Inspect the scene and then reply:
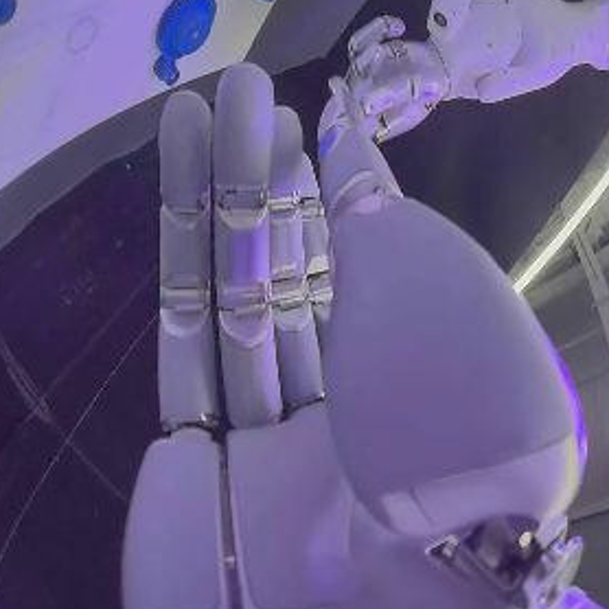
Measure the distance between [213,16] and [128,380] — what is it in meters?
0.708

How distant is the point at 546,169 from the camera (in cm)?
92.5

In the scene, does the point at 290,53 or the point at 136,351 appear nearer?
the point at 290,53

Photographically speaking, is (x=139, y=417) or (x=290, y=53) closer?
(x=290, y=53)

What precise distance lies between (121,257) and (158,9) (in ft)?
2.232

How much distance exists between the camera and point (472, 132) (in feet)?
3.095

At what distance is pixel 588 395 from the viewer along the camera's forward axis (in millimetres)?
1880

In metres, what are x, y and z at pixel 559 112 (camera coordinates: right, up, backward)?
(1.055, 0.606, -0.791)

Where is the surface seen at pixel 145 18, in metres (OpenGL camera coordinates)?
(-0.140, 0.166, -0.174)

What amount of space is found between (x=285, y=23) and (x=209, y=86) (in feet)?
0.495

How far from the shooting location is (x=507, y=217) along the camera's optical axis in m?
1.076

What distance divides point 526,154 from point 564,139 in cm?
20.6

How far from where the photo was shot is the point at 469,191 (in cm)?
106.2

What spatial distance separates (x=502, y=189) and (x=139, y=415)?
1.441 metres

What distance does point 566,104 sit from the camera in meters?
0.764

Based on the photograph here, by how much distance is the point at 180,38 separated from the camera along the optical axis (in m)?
0.204

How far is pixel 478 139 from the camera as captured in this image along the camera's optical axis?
94.8 cm

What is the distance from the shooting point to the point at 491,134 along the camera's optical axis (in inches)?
36.39

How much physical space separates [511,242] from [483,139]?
1.446 ft

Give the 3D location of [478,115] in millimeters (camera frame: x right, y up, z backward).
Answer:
(672, 583, -902)
